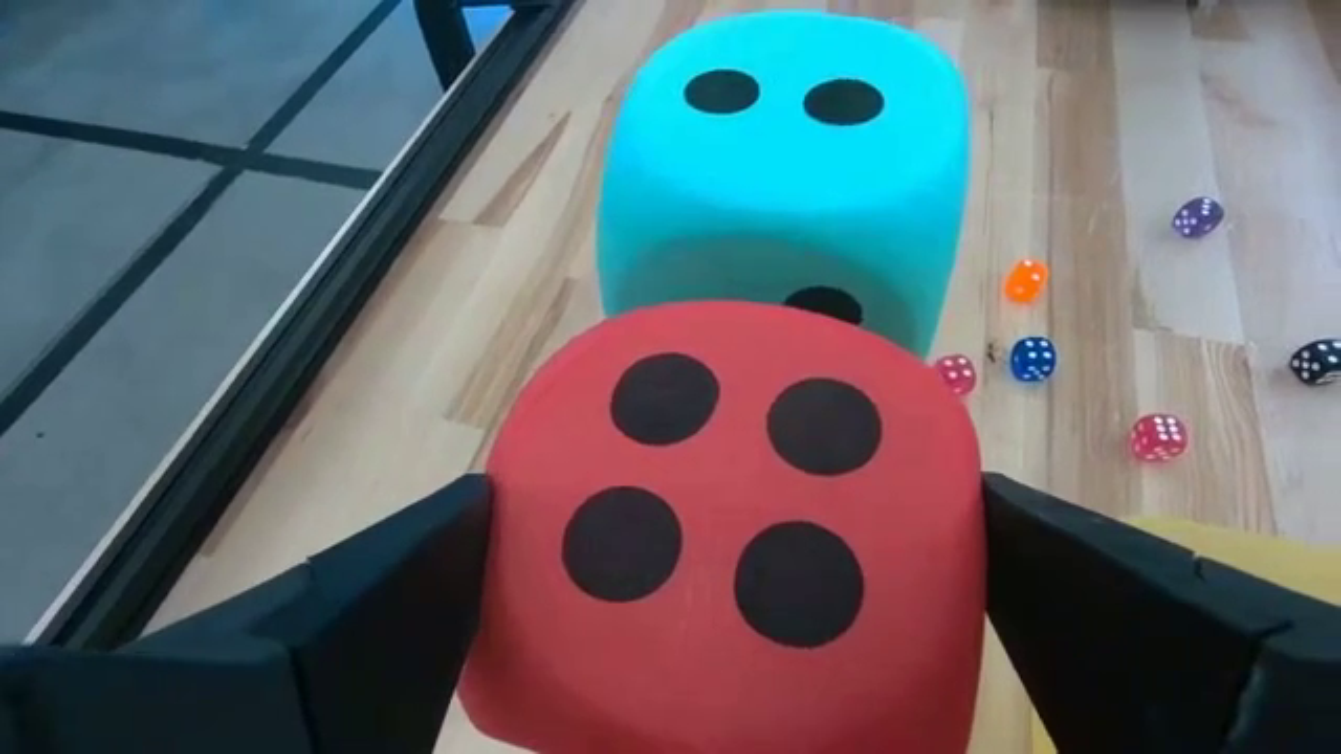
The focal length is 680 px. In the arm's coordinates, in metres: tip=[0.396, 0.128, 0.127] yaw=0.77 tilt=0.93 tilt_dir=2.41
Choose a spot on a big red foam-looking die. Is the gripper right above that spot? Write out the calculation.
Big red foam-looking die: pixel (732, 549)
Going straight down, the gripper lands at: (737, 501)
Error right in the image: about -0.002 m
Error up in the image: about -0.013 m
Image right, in the arm's axes = (cos(yaw), sin(yaw)) = (cos(0.77), sin(0.77)) = (0.718, 0.696)
Image up, in the arm's axes = (-sin(yaw), cos(yaw)) = (-0.696, 0.718)
Move = error right * image right + error up * image up = -0.002 * (0.718, 0.696) + (-0.013) * (-0.696, 0.718) = (0.008, -0.011) m
Target = tip + move = (0.396, 0.128) + (0.008, -0.011) = (0.404, 0.117) m
Distance to move = sqrt(0.008^2 + (-0.011)^2) = 0.014 m
Lined up (within 0.02 m)? 0.014 < 0.02, so yes
